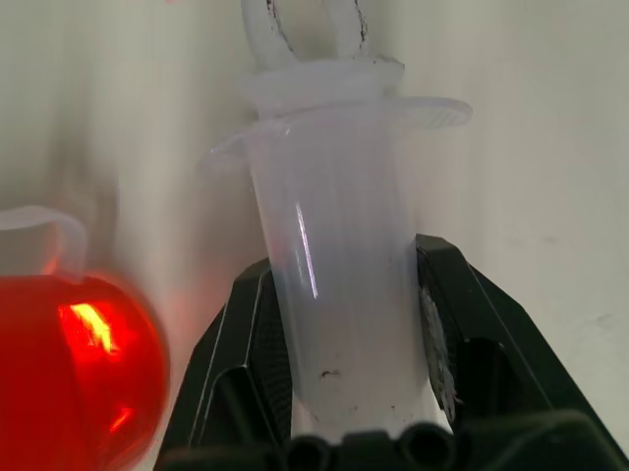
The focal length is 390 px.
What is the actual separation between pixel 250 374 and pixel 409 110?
6.0 cm

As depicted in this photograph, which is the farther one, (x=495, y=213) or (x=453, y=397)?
(x=495, y=213)

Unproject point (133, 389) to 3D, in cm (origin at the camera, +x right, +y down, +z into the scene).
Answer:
(-4.9, 4.3, 10.7)

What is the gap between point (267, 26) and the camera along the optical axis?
0.256 feet

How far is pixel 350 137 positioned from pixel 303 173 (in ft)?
0.038

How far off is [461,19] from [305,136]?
68mm

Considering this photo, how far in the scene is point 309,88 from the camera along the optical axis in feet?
0.250

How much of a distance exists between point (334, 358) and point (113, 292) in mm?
73

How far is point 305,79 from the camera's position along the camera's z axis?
76mm

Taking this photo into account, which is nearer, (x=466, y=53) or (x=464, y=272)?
(x=464, y=272)

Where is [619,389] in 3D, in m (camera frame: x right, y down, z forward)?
(0.078, 0.039, 0.096)

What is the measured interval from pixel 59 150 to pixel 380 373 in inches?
4.81

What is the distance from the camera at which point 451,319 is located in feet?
0.214

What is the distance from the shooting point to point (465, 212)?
3.94 inches

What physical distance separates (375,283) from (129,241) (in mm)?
79

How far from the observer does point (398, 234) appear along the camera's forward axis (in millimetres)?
80

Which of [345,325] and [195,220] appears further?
[195,220]

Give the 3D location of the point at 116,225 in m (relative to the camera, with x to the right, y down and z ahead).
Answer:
(-0.061, -0.003, 0.122)

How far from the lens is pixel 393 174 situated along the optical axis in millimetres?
80

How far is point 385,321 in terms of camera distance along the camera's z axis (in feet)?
0.263

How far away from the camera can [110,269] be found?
120mm
